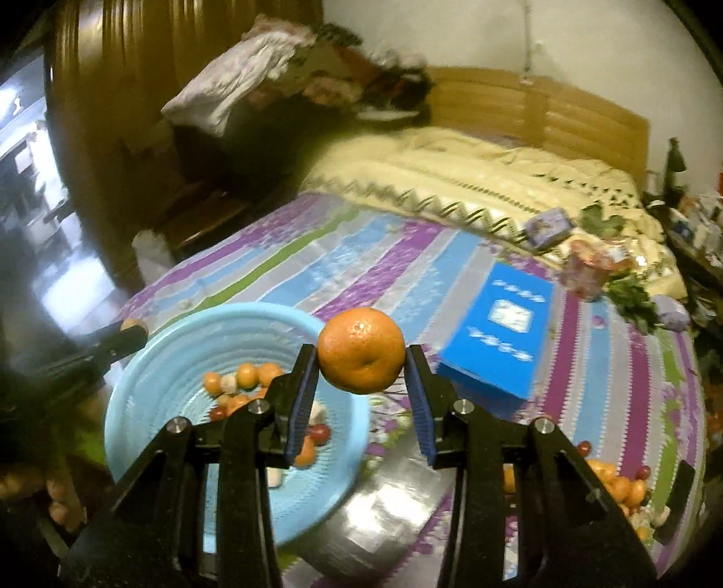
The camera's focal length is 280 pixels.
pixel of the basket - (149,389)
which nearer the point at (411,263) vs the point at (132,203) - the point at (411,263)
